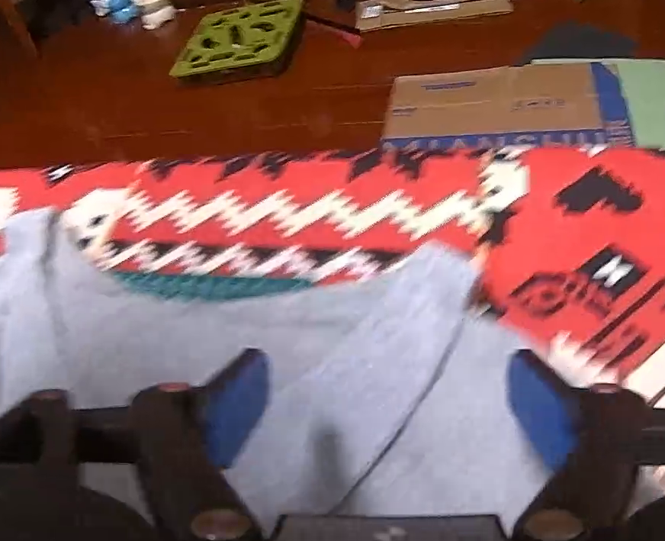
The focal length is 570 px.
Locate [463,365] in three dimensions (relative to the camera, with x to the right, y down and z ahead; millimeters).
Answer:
(50, 37, 213)

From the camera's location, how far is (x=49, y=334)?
0.905 feet

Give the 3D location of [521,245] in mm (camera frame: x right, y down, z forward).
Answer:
(87, -11, 252)

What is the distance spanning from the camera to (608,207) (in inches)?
9.83

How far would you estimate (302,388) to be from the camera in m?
0.23

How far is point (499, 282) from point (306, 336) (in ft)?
0.29

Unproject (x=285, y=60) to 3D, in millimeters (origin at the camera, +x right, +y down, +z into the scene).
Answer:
(-117, -490, 1273)

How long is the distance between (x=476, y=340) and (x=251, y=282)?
11.8 centimetres

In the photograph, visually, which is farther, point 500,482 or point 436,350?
point 436,350

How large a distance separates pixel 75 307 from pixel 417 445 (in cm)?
19.2

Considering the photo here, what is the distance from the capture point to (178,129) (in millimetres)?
1257

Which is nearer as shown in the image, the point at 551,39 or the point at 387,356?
the point at 387,356

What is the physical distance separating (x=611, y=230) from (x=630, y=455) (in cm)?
19.9

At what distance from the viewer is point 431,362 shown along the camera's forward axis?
8.39 inches

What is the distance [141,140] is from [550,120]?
0.91m

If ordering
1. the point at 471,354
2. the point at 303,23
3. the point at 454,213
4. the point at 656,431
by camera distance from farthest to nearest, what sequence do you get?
1. the point at 303,23
2. the point at 454,213
3. the point at 471,354
4. the point at 656,431

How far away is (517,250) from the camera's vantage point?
25.1 centimetres

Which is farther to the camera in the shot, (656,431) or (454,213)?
(454,213)

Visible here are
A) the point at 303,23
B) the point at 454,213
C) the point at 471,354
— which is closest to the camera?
the point at 471,354

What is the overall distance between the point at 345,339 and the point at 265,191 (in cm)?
12.0

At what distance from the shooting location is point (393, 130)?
3.487ft

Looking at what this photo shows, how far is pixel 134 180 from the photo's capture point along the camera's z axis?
1.171 feet

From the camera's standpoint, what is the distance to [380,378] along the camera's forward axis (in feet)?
0.71
